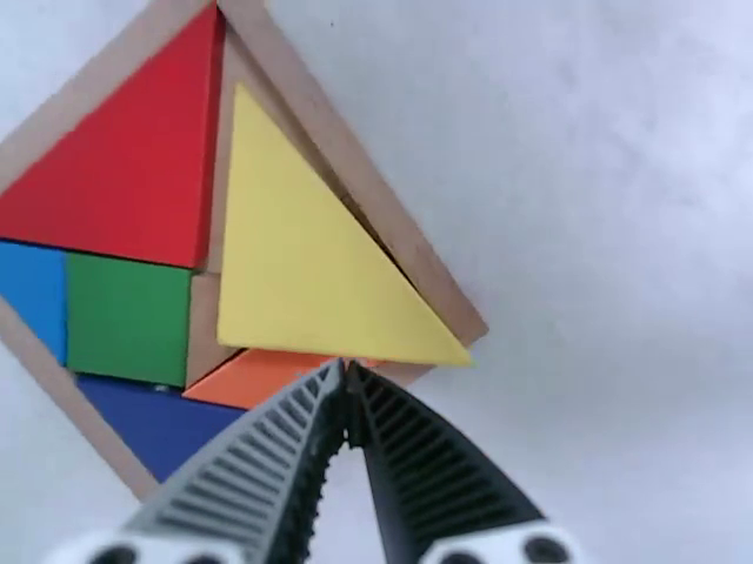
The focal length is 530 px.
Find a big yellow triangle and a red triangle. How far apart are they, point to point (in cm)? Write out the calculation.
Big yellow triangle: pixel (306, 257), depth: about 14.8 cm
Red triangle: pixel (130, 165), depth: about 14.5 cm
Difference across the image: about 5.3 cm
Depth difference = 14.8 - 14.5 = 0.3 cm
Total distance = sqrt(difference across the image^2 + depth difference^2) = sqrt(5.3^2 + 0.3^2) = 5.3 cm
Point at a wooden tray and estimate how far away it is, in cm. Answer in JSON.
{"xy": [353, 176], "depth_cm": 14.5}
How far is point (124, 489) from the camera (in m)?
0.173
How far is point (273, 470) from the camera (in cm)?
9.1
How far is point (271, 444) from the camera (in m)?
0.096
